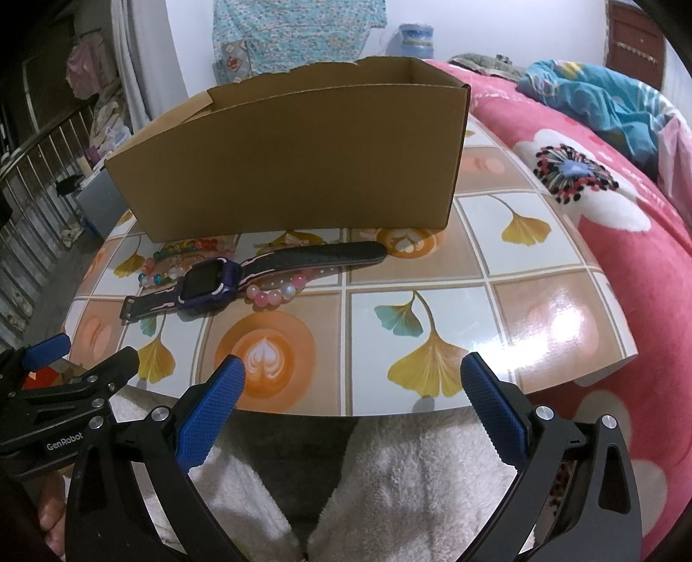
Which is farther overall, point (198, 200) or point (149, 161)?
point (198, 200)

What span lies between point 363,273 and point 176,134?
0.549 ft

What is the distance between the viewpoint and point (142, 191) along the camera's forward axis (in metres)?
0.165

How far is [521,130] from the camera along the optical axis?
0.297m

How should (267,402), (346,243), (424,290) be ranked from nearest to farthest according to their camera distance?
1. (267,402)
2. (424,290)
3. (346,243)

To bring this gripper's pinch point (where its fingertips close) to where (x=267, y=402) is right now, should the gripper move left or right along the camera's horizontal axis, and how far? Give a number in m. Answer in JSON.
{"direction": "left", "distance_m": 0.049}

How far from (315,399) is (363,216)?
13.5 centimetres

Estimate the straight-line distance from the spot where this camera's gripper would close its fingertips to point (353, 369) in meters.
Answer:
0.015

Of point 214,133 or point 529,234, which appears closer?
point 214,133

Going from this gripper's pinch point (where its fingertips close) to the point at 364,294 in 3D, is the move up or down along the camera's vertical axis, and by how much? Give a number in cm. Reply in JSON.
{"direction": "up", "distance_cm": 3.1}

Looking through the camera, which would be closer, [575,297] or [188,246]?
[575,297]

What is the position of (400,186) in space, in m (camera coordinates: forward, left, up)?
(0.181, -0.033, 0.071)

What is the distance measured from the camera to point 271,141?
0.151 meters

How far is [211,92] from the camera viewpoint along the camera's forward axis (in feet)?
0.858

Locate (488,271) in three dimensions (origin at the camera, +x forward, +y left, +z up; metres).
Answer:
(0.170, -0.094, 0.010)

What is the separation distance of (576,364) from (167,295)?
298 mm

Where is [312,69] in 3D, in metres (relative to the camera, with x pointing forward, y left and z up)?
(0.261, 0.055, 0.282)

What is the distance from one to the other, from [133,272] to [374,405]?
26.2 cm

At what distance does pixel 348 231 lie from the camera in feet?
0.676

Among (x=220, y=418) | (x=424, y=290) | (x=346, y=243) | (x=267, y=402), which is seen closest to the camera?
(x=220, y=418)

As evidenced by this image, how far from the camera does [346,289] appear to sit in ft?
0.565

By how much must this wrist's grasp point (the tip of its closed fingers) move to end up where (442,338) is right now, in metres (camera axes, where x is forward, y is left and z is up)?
(0.017, -0.050, 0.006)

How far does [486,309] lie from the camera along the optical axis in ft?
0.503

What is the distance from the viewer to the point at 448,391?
12.8 centimetres

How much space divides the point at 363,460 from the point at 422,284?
129 millimetres

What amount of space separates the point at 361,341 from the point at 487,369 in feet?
0.248

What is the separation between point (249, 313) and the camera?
16.8 cm
